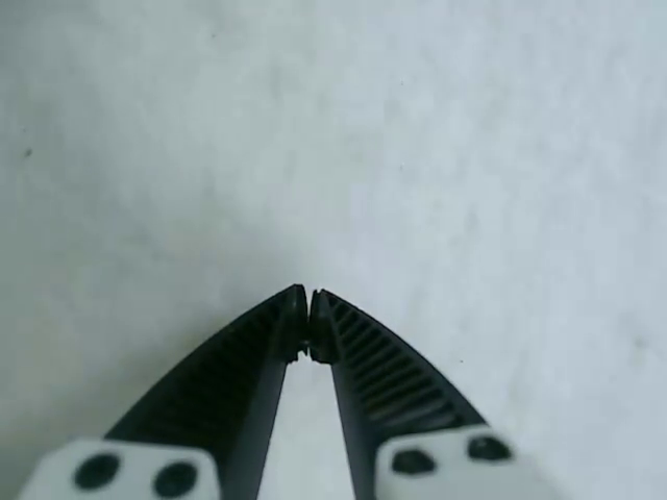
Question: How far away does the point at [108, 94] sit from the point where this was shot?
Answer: ~0.132 m.

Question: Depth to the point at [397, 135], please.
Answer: ~0.151 m.

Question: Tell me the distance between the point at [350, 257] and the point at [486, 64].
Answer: ~0.079 m.

